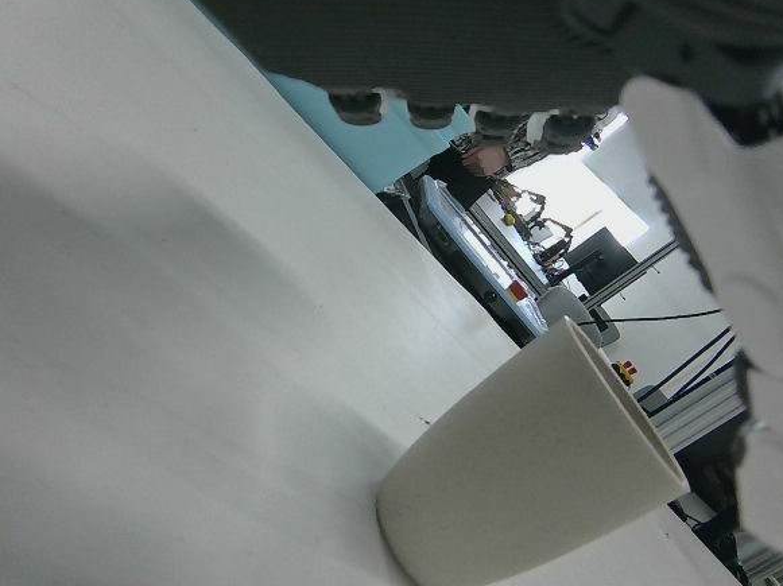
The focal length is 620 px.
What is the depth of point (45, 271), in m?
0.182
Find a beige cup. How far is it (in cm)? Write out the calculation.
Location: (546, 458)
Edges: (460, 400), (566, 551)
Apparent size = √((566 − 460)² + (551 − 400)²) = 184 px
Physical size ≈ 6.6 cm
Depth = focal length × physical size ÷ apparent size = 620 × 6.6 ÷ 184 = 22.2 cm
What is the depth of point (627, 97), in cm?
8.1
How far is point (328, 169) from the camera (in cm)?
53.1
